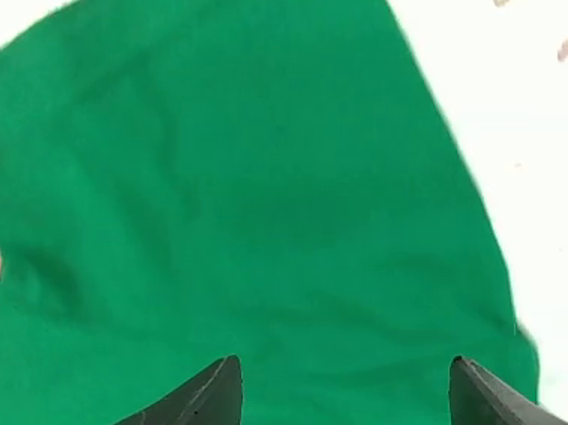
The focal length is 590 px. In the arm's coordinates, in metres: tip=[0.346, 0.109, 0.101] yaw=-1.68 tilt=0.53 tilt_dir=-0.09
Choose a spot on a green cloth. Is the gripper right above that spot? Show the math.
Green cloth: pixel (209, 166)
Where the gripper would land: (349, 270)
Gap right in the picture ≈ -0.052 m
Gap up in the picture ≈ 0.041 m
Picture right, in the arm's axes = (cos(yaw), sin(yaw)) = (cos(-1.68), sin(-1.68)) = (-0.109, -0.994)
Picture up, in the arm's axes = (-sin(yaw), cos(yaw)) = (0.994, -0.109)
Move = gap right * picture right + gap up * picture up = -0.052 * (-0.109, -0.994) + 0.041 * (0.994, -0.109) = (0.046, 0.047) m
Goal = tip + move = (0.346, 0.109) + (0.046, 0.047) = (0.392, 0.156) m
Length of the move = sqrt(0.046^2 + 0.047^2) = 0.066 m
Lined up (within 0.02 m)? 0.066 >= 0.02, so no
